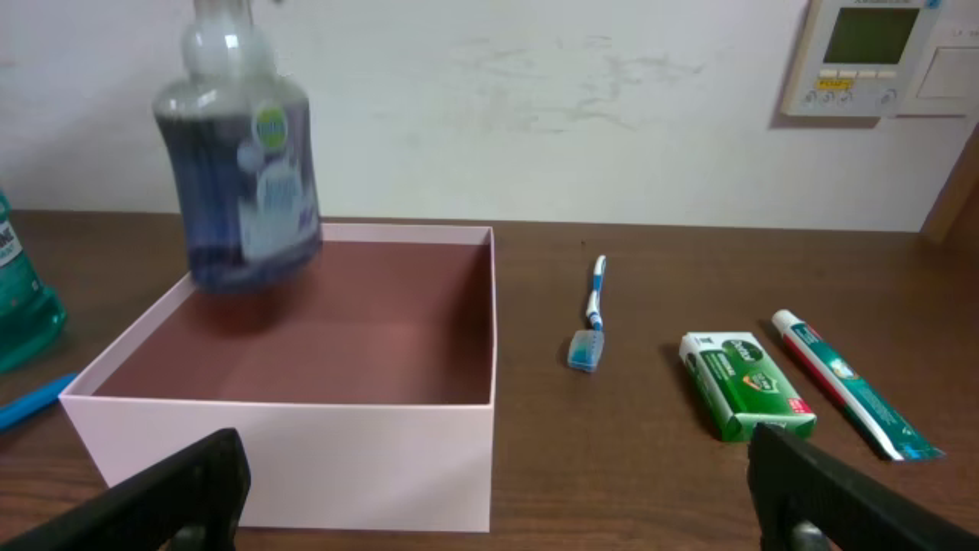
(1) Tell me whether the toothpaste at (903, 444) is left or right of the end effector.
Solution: right
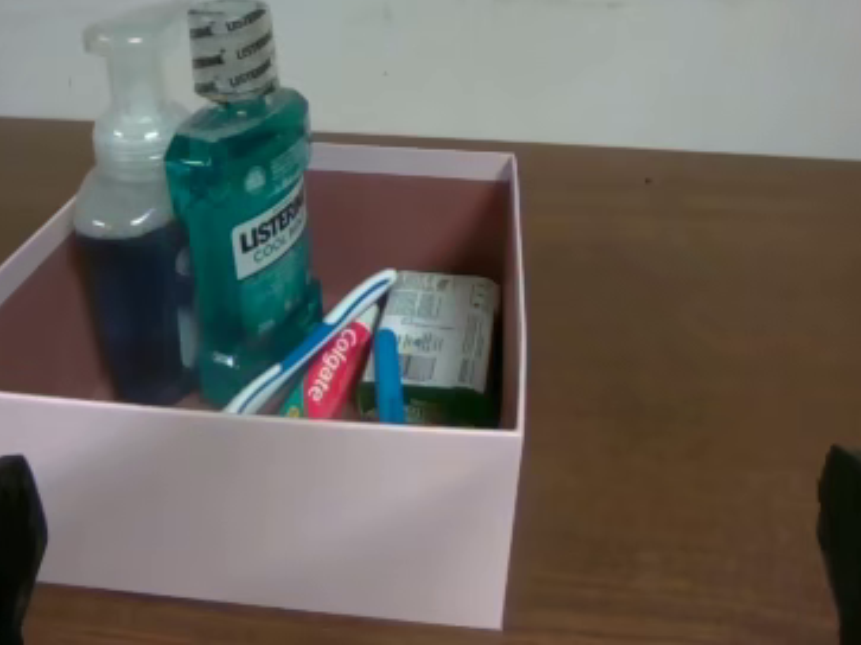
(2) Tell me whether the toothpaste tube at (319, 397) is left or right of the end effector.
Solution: left
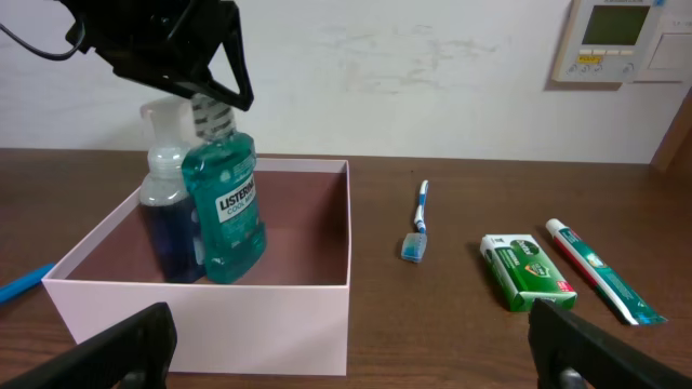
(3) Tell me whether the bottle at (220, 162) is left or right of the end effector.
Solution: left
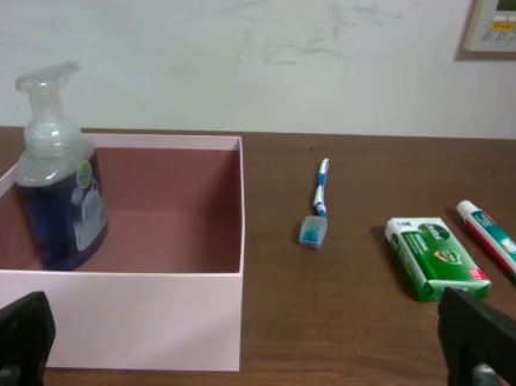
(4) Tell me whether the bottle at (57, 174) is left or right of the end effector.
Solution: left
